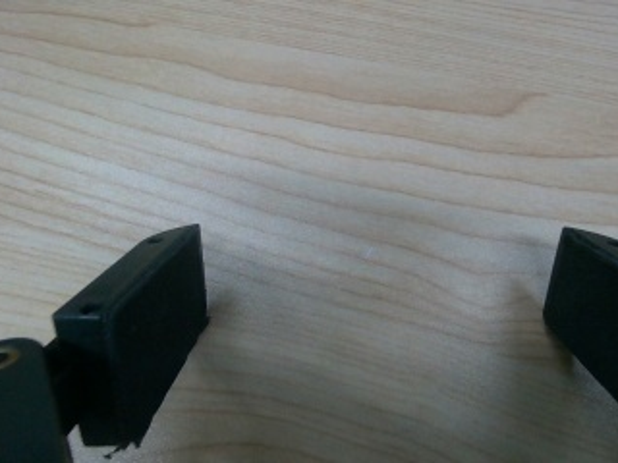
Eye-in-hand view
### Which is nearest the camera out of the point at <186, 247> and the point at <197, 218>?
The point at <186, 247>.

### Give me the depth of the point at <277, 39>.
14.7 cm.

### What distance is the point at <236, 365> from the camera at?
9.8 cm.

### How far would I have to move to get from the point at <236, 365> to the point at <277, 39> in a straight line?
11.0 cm.

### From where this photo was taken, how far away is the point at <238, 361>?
9.8 cm.

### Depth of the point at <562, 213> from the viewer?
11.0 cm.

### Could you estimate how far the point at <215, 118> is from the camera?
13.2 cm.

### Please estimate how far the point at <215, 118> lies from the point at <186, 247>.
6.3 cm.

